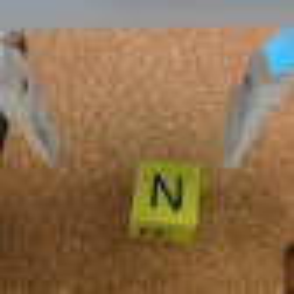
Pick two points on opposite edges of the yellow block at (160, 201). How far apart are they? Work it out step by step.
Actual span: about 3.3 cm
Edges: (136, 198), (198, 206)
Span in pixels = sqrt((198 - 136)^2 + (206 - 198)^2) = 63 px
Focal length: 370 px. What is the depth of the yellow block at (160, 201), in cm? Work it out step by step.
Distance = focal length * actual span / span in pixels = 370 * 3.3 / 63 = 19.4 cm
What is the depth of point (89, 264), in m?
0.207
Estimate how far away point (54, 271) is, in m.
0.204
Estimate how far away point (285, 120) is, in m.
0.263
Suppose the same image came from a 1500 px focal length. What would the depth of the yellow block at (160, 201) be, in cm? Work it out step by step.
Distance = focal length * actual span / span in pixels = 1500 * 3.3 / 63 = 78.6 cm
